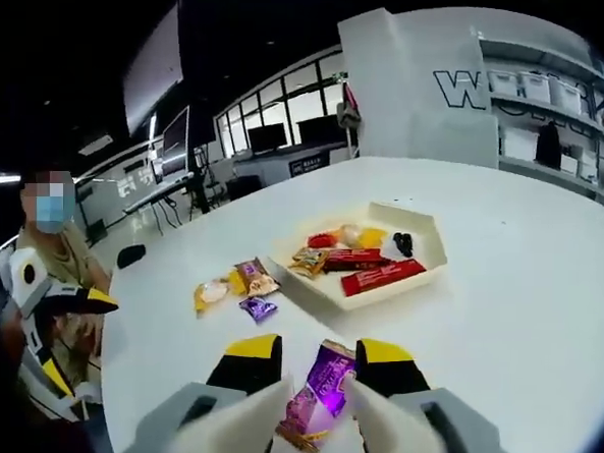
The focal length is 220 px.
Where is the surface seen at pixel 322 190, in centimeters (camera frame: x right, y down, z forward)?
(5.5, -9.8, 58.1)

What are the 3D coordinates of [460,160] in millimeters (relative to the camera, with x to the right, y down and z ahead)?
(1705, -761, 1787)

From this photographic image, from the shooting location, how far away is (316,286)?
0.182m

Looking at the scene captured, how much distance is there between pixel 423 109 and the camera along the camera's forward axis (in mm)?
1855

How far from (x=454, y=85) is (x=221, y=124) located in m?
5.147

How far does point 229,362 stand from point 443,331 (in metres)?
0.169

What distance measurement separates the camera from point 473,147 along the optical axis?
5.310ft

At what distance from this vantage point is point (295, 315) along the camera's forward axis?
0.200 metres

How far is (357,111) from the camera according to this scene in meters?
2.225

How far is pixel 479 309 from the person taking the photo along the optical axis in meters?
0.141

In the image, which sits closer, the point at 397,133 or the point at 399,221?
the point at 399,221

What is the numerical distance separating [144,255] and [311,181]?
558mm

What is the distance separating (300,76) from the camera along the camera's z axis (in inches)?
125.77

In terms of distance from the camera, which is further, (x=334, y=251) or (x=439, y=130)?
(x=439, y=130)

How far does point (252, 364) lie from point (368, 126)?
8.712 ft

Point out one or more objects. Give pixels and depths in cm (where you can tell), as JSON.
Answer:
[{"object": "masked person", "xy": [59, 251]}, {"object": "cream container tray", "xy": [426, 252], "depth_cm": 22.8}, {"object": "purple snack packet", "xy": [324, 386], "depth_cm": 11.6}]

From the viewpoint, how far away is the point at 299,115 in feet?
11.849

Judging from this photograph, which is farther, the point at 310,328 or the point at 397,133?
the point at 397,133
